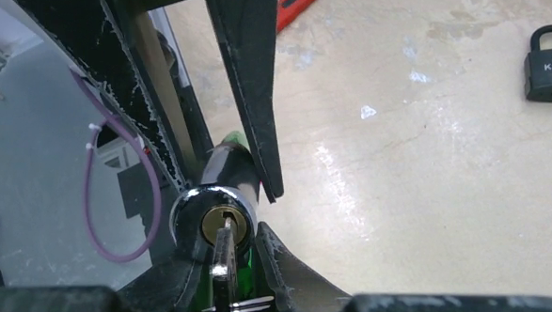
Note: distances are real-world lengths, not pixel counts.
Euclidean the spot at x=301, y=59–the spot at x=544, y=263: 33.1 centimeters
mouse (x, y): can't see any mouse
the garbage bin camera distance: not in view
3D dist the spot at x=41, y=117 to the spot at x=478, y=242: 58.0 centimeters
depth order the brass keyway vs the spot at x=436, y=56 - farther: the spot at x=436, y=56
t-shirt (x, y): not in this picture
